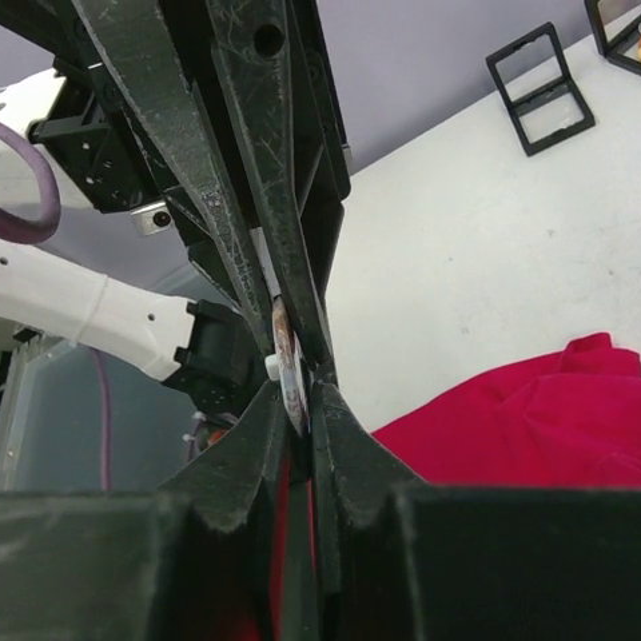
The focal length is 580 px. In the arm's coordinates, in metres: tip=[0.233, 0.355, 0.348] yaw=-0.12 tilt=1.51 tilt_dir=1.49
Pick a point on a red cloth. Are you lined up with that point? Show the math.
Red cloth: pixel (558, 421)
Where the gripper would land if it went straight down: (588, 598)
Offset right in the picture ≈ 0.017 m (measured in the arm's xy plane; from this camera angle, the point appears left of the landing spot)
Offset up in the picture ≈ 0.109 m
Picture right, in the arm's axes = (cos(yaw), sin(yaw)) = (cos(-0.12), sin(-0.12)) = (0.993, -0.120)
Picture up, in the arm's axes = (-sin(yaw), cos(yaw)) = (0.120, 0.993)
Move = offset right × picture right + offset up × picture up = 0.017 × (0.993, -0.120) + 0.109 × (0.120, 0.993) = (0.030, 0.106) m
Target = tip + move = (0.233, 0.355) + (0.030, 0.106) = (0.263, 0.461) m
Length of the move = √(0.030² + 0.106²) = 0.110 m
Lined up (within 0.02 m)? 0.110 ≥ 0.02, so no
